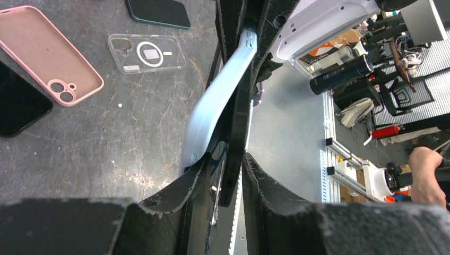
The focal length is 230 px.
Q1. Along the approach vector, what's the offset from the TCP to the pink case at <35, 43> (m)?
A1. roughly 0.229 m

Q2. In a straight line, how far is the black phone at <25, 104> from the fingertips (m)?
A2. roughly 0.314 m

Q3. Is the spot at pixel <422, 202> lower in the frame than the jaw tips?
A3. yes

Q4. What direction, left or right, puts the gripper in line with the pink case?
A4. left

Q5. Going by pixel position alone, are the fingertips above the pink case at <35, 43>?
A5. no

